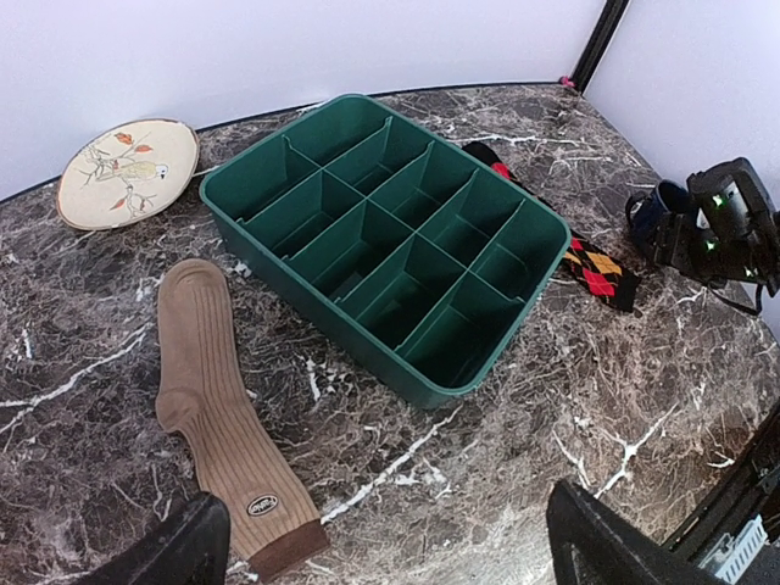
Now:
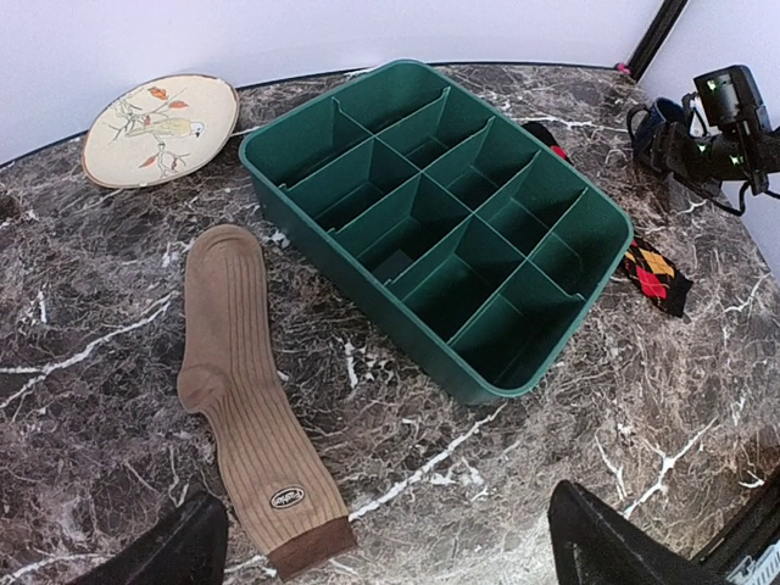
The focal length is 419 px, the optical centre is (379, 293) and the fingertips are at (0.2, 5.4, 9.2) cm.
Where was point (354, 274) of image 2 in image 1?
[309, 297]
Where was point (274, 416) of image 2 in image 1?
[246, 430]
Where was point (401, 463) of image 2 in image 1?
[366, 467]
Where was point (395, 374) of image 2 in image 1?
[354, 386]
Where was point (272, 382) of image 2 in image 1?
[242, 400]
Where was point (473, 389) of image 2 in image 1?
[426, 393]
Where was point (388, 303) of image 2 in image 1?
[342, 321]
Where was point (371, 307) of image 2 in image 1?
[327, 326]
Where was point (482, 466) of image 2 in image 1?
[443, 465]
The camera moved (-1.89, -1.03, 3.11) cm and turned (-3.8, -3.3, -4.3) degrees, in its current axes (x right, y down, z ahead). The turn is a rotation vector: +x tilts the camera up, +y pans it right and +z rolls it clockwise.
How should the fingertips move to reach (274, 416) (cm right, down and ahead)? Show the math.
Match in image 1: (246, 430)
Lens distortion: too large to triangulate
Depth by eye ≈ 31.3 cm
Right of the camera ≈ -8.2 cm
Down from the camera ≈ 9.6 cm
From the fingertips = (right, down, depth) - fingertips = (-8.2, 9.6, 31.3) - (0.2, 5.4, 9.2) = (-8.4, 4.2, 22.1) cm
If I closed now, would that point be between the fingertips? no
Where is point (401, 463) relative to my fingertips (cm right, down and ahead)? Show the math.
Match in image 1: (366, 467)
Lens distortion: small
Corrected for the turn = (366, 467) rotated by (3.8, 3.3, 4.3) degrees = (378, 435)
Parallax in y = 435 - 463 = -28 px
Pixels from centre = 435 - 293 = 142 px
Depth = (focal length × move down - pixels from centre × move ahead) / parallax = (419 × (-1.03) - 142 × 3.11) / (-28) = (-431.57 - 441.62) / (-28) = -873.19 / (-28) = 31.2 cm
Right of the camera ≈ 1.7 cm
Down from the camera ≈ 13.4 cm
From the fingertips = (right, down, depth) - fingertips = (1.7, 13.4, 31.2) - (0.2, 5.4, 9.2) = (1.5, 8.0, 22.0) cm
If I closed now, would that point be between the fingertips? no
